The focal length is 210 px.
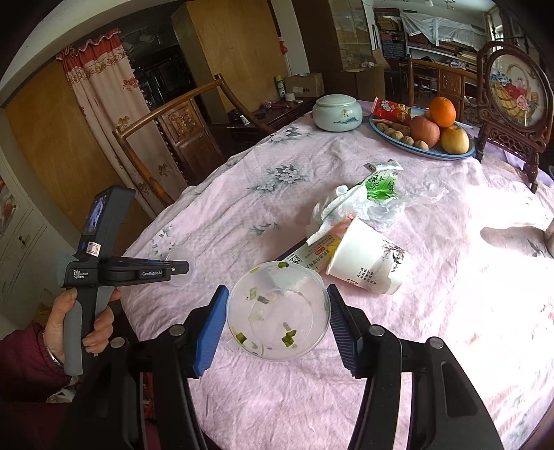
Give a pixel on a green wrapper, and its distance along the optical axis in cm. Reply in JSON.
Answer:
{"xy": [381, 183], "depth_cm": 31.5}

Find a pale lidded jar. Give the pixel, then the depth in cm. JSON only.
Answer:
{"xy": [338, 112], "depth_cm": 45.5}

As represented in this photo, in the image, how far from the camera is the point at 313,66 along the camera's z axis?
1790 millimetres

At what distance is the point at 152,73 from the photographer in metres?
2.27

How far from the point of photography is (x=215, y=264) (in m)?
0.31

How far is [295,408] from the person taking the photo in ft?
0.54

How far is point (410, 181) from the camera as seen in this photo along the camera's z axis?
329mm

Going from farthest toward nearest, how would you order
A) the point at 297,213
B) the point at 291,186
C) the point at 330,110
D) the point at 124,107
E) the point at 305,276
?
1. the point at 124,107
2. the point at 330,110
3. the point at 291,186
4. the point at 297,213
5. the point at 305,276

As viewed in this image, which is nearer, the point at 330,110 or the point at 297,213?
the point at 297,213

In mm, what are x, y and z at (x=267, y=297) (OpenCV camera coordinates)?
(-6, 36, 121)

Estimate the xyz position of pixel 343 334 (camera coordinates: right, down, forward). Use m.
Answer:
(0.029, 0.044, 0.085)

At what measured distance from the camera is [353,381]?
6.71 inches

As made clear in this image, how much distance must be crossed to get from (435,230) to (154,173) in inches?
71.70

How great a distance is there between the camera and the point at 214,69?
1.40m

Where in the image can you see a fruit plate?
[464,152]

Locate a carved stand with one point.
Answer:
(512, 100)

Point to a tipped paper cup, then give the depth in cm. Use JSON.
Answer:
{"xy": [367, 260], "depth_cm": 21.1}

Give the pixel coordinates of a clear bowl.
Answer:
(277, 318)

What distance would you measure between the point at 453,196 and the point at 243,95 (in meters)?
2.09

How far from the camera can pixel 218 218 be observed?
1.222 feet

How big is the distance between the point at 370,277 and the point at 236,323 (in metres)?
0.16

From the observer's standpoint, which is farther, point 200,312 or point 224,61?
point 224,61

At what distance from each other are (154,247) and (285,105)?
2017mm
